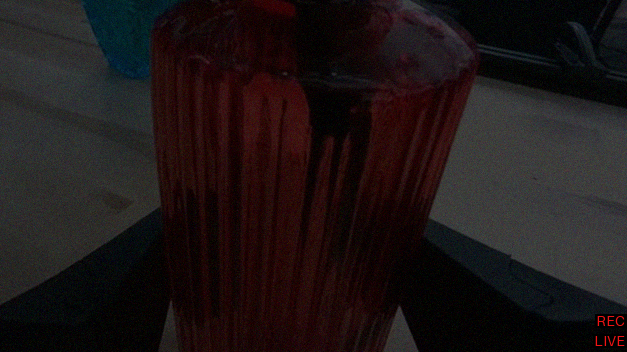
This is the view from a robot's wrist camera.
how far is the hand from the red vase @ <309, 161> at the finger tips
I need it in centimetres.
5.3
